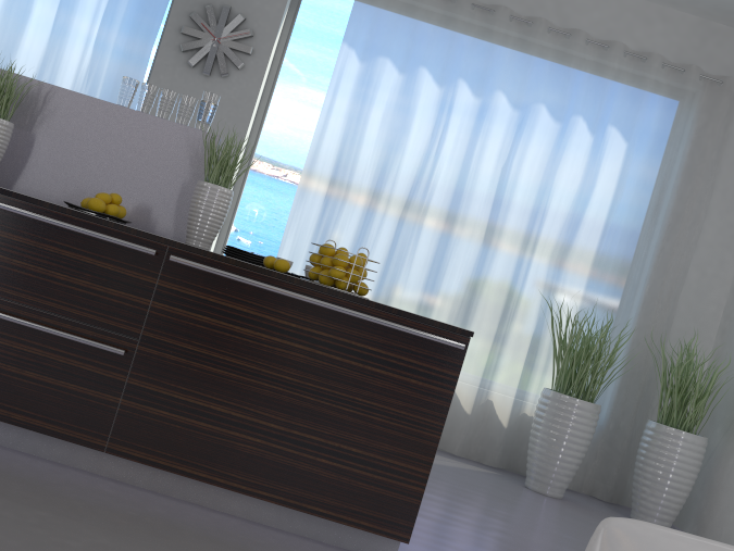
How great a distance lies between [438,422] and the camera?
3.34 meters

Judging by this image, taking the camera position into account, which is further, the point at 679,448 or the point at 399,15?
the point at 399,15

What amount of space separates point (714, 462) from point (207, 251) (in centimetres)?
446

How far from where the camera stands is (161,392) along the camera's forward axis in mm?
3266

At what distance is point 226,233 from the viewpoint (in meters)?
6.86

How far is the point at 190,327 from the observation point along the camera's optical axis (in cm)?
328

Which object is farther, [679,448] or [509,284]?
[509,284]

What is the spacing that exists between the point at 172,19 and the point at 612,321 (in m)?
3.58

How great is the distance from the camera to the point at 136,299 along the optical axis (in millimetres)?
3262

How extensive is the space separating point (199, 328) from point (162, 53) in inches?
150

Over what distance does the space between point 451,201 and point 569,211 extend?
825mm

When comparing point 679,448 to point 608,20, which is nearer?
point 679,448

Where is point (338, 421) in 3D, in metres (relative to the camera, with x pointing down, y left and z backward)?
(0.50, 0.10, -3.31)

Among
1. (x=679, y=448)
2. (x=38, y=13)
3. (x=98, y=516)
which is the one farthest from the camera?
(x=38, y=13)

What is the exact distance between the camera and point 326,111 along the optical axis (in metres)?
6.76

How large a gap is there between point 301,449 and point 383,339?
18.4 inches

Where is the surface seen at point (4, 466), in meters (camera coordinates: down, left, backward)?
(0.61, 1.16, -3.04)

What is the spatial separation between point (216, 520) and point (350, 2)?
4687mm

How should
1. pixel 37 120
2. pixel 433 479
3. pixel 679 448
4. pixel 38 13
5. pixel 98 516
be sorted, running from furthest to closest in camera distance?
pixel 38 13
pixel 679 448
pixel 433 479
pixel 37 120
pixel 98 516

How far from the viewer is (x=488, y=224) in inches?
267

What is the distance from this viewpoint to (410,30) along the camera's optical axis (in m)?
6.76

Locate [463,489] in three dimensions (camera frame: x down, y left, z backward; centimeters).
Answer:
(120, -54, -546)

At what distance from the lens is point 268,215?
6903 mm
